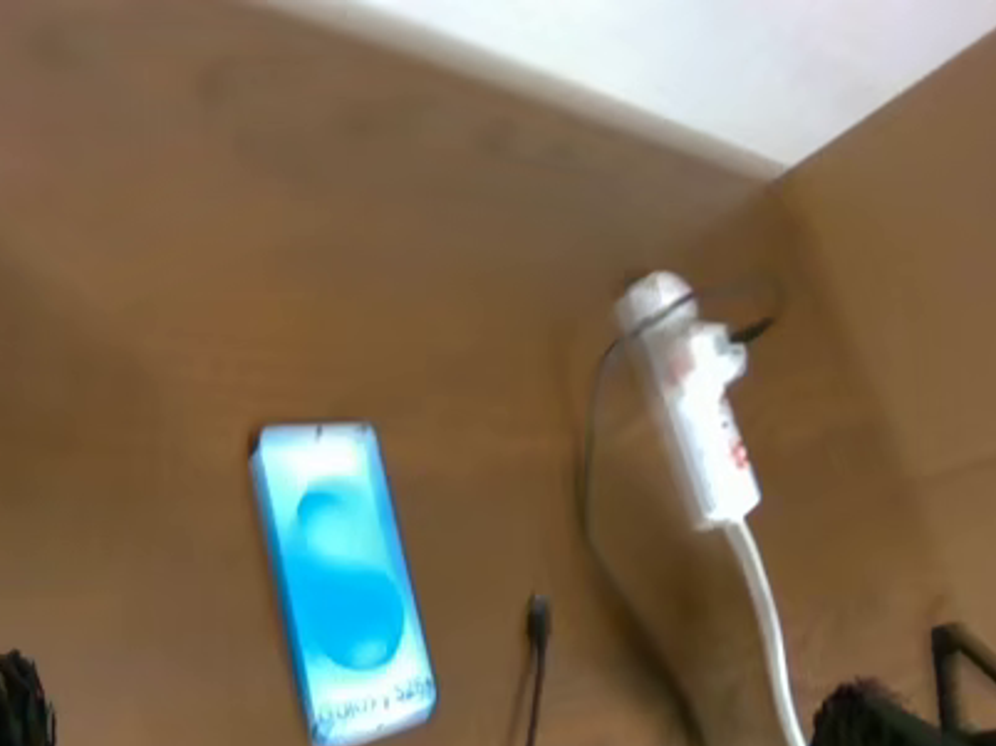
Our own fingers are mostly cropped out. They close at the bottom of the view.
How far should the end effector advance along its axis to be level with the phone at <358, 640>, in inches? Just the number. 9.8
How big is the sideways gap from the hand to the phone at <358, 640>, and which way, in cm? 3.7 left
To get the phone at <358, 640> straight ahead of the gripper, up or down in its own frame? down
